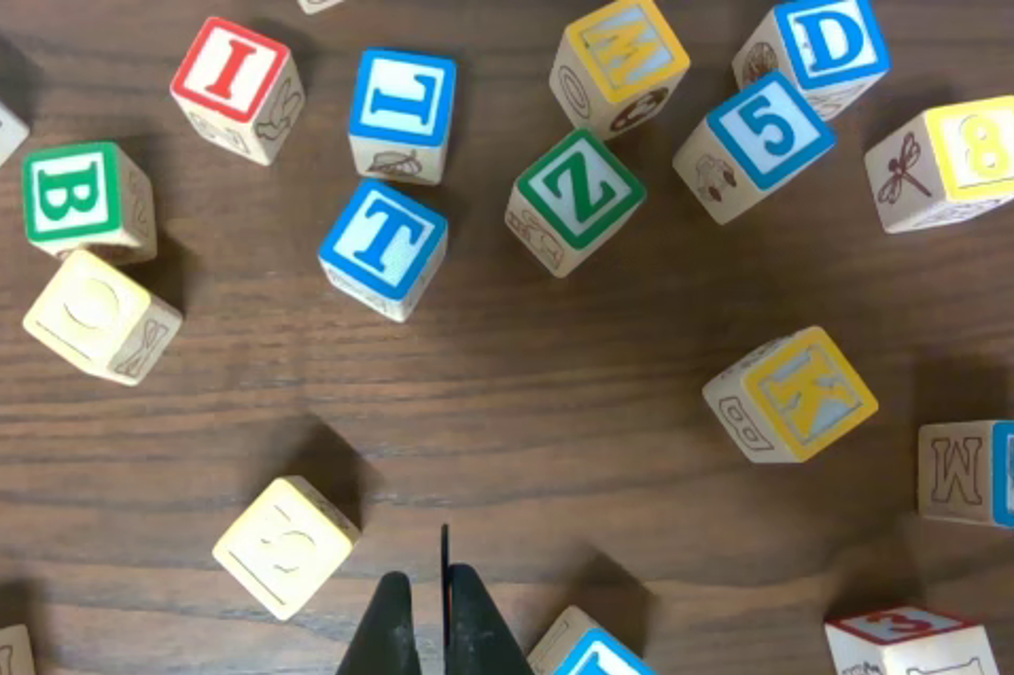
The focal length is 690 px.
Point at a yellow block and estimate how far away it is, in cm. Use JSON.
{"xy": [807, 389], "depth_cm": 19.9}
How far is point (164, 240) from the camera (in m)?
0.241
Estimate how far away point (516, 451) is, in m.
0.229
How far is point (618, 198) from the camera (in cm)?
20.8
